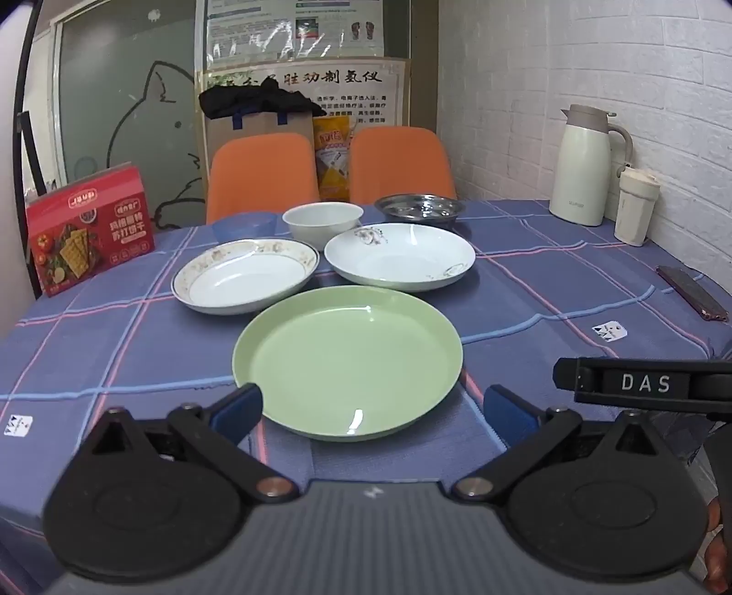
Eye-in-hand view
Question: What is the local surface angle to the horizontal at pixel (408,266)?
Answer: 1°

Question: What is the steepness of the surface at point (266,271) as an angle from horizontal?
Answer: 7°

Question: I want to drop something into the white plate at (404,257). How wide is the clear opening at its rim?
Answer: 16.6 centimetres

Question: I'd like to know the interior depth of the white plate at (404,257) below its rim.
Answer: 2.6 centimetres

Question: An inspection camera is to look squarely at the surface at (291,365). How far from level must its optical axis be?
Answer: 88°

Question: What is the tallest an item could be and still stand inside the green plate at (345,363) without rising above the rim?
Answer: 1.6 centimetres

